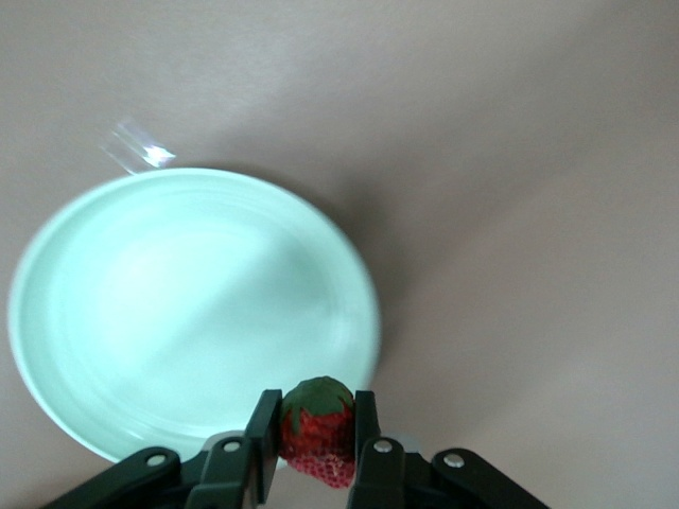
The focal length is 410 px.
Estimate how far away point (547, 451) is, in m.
0.323
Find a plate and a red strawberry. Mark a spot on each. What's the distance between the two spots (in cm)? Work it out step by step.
Plate: at (180, 292), depth ~ 24.1 cm
Red strawberry: at (316, 410), depth ~ 14.2 cm
Gap across the image ~ 9.2 cm
Depth gap = 24.1 - 14.2 = 9.9 cm
Distance = sqrt(gap across the image**2 + depth gap**2) = sqrt(9.2**2 + 9.9**2) = 13.5 cm
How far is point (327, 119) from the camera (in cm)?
22.8
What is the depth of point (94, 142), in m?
0.216
